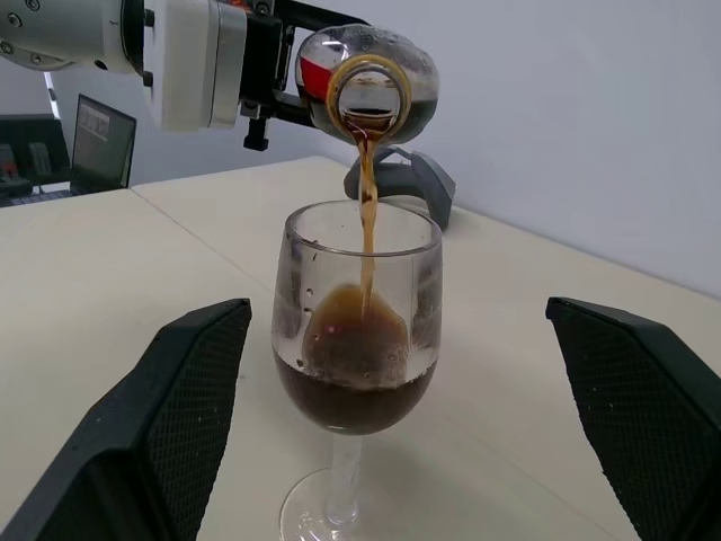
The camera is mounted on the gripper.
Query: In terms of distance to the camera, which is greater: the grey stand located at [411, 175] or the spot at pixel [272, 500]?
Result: The grey stand located at [411, 175]
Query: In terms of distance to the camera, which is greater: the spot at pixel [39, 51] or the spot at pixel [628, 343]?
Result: The spot at pixel [39, 51]
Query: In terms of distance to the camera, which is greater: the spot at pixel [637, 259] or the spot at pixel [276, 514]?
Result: The spot at pixel [637, 259]
